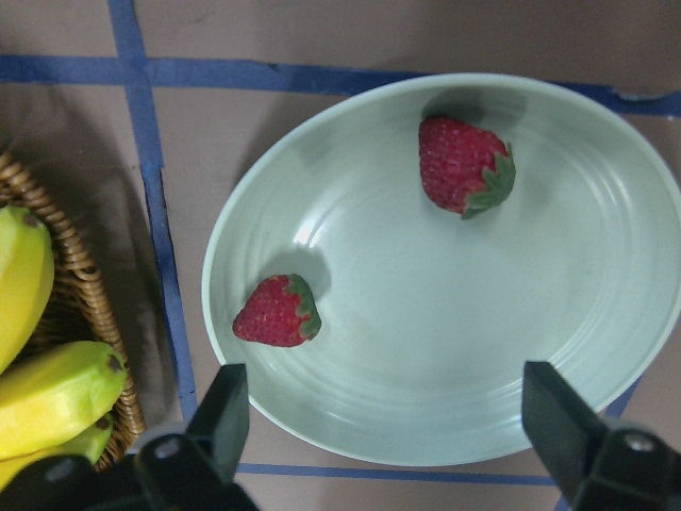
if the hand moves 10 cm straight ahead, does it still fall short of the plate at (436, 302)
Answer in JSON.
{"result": false}
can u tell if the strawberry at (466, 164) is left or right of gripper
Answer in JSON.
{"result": "right"}
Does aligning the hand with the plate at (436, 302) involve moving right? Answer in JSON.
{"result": true}
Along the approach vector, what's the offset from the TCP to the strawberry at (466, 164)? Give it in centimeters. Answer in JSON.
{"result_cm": 2.1}
